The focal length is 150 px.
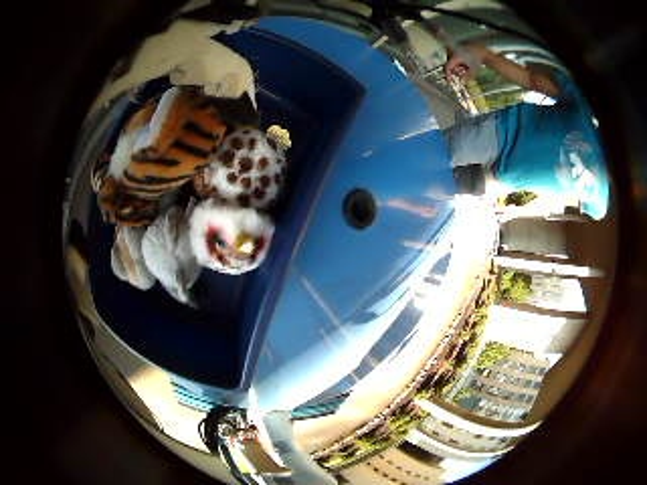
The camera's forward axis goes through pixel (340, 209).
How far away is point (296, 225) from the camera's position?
0.12 metres

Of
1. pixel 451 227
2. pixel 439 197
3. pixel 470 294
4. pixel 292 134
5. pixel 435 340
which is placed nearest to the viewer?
pixel 292 134

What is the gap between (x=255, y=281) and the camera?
14.7 centimetres

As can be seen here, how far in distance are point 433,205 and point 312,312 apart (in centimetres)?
44.3

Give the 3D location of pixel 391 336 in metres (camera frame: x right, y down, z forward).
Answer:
(0.155, 0.322, 0.363)

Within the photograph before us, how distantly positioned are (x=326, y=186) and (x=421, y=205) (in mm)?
288

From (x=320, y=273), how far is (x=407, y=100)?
52.5 cm

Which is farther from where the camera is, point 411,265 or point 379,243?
point 411,265

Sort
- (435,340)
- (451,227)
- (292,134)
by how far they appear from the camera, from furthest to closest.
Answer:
1. (435,340)
2. (451,227)
3. (292,134)

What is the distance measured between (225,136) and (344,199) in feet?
0.63

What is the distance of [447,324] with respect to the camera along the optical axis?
8.406 ft

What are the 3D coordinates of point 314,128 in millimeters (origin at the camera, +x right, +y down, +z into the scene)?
(-36, -150, 211)

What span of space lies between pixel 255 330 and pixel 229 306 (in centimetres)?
9.8

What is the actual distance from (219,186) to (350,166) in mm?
209

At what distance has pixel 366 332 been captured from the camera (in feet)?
1.00

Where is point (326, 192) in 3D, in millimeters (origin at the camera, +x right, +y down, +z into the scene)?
(-17, -50, 238)

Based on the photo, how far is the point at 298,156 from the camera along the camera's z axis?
205 millimetres

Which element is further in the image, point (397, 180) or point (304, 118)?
point (397, 180)

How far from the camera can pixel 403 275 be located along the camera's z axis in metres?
0.36

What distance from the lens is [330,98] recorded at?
0.539 ft

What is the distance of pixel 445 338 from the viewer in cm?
265.6

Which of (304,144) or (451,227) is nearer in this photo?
(304,144)

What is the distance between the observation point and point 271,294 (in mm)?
112
